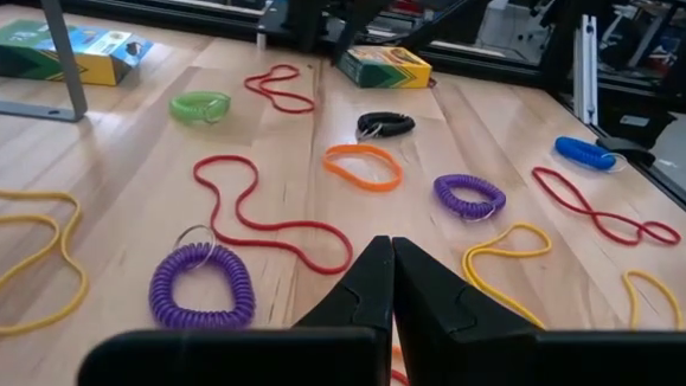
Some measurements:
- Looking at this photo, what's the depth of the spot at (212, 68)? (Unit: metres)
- Around 0.420 metres.
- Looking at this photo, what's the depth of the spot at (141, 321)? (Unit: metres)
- Around 0.172 metres.
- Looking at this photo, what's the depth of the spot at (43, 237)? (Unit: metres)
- Around 0.201 metres.
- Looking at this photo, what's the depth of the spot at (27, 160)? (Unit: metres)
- Around 0.249 metres.
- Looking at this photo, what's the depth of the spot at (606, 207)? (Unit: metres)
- Around 0.309 metres.
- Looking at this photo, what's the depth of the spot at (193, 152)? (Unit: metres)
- Around 0.285 metres.
